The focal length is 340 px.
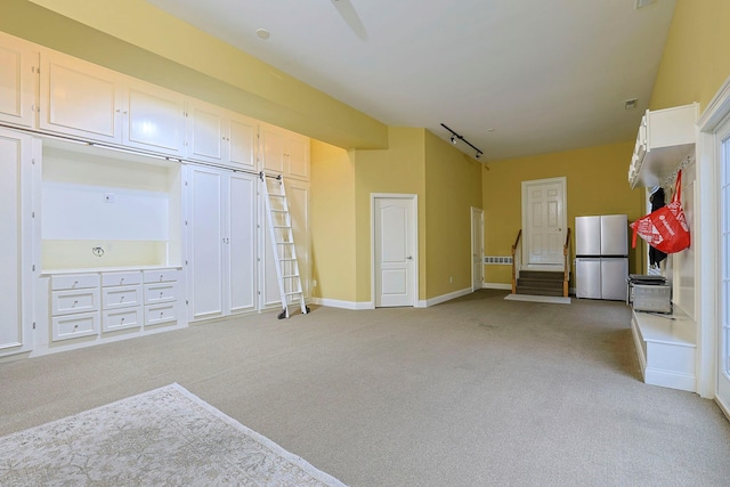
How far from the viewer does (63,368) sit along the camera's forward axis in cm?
311

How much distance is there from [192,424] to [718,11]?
157 inches

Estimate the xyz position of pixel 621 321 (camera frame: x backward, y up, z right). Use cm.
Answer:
(-484, -110, 362)

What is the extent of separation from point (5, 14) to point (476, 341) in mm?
4886

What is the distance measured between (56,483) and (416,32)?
411 cm

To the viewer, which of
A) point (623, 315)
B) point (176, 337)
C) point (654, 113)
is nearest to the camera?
point (654, 113)

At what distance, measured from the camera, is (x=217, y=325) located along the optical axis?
473cm

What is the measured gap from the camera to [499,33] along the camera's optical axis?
132 inches

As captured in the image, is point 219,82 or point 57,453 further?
point 219,82

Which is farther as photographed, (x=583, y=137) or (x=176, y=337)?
(x=583, y=137)

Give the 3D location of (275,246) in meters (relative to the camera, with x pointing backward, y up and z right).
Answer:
(-5.46, -0.05, -1.43)

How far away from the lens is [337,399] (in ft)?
7.93

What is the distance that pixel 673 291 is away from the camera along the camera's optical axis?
364cm

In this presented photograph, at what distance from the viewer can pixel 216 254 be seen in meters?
4.95

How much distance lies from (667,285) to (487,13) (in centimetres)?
317

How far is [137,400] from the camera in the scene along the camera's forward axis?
2426mm

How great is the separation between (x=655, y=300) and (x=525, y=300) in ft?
11.1

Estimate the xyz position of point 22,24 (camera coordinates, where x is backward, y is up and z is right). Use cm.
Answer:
(-249, 159, -249)

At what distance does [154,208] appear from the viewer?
4.76 meters

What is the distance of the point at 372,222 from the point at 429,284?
1.51 m

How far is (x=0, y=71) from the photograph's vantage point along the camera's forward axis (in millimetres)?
3242

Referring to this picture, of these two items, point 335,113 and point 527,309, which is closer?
point 335,113

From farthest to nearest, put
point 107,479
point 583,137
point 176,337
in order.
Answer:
point 583,137 → point 176,337 → point 107,479
